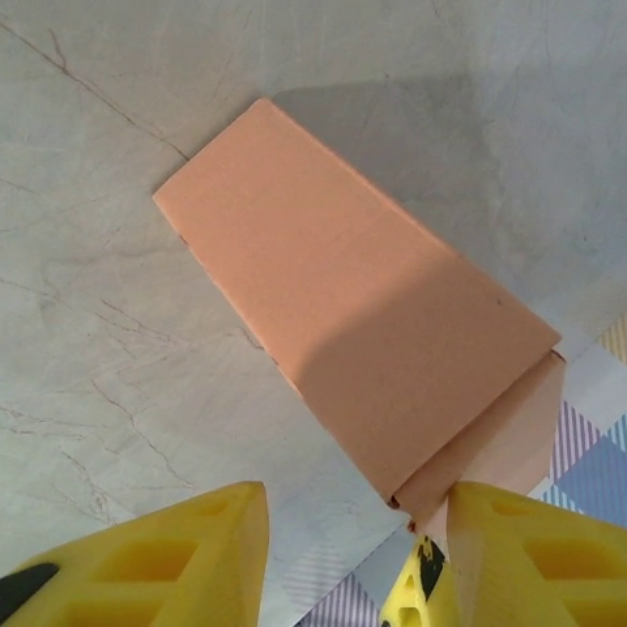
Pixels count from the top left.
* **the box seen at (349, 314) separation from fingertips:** 3.6cm
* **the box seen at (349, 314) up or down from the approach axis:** up
